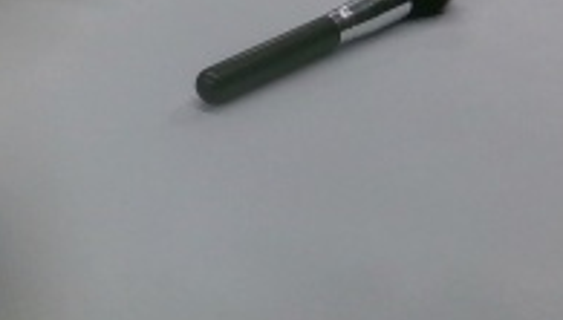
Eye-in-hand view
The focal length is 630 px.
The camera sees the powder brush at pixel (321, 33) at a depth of 30.9 centimeters.
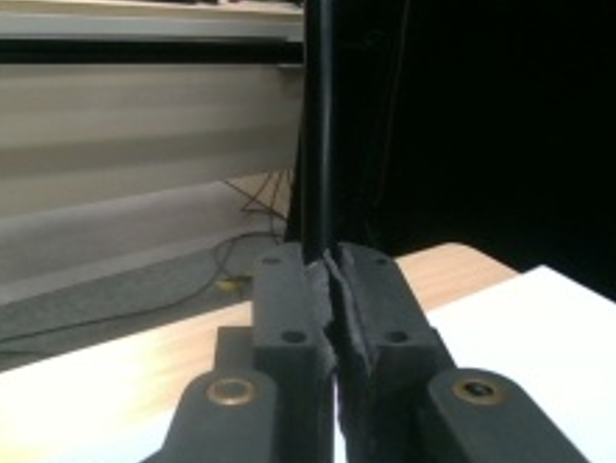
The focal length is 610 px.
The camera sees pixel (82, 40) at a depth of 92.9 centimeters.
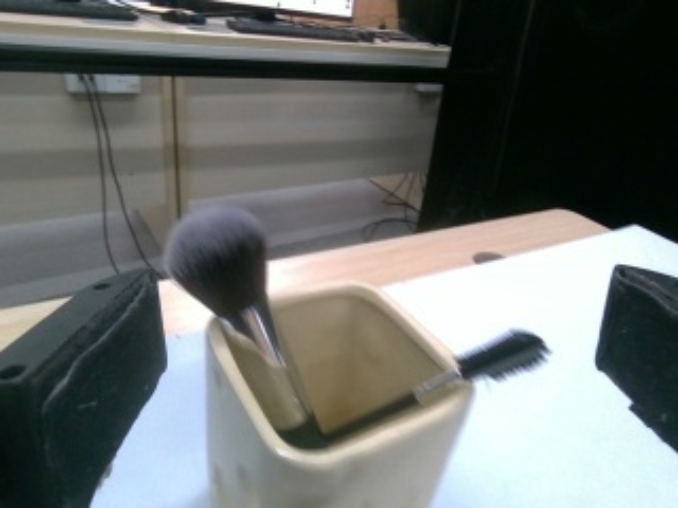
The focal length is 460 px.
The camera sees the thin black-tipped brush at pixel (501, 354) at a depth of 15.0 centimeters.
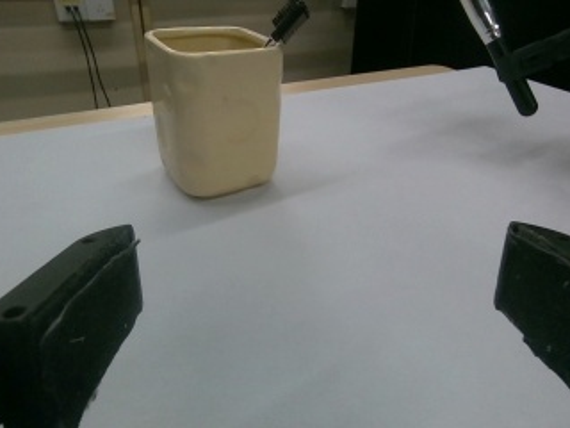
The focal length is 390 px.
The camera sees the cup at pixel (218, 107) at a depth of 25.3 centimeters.
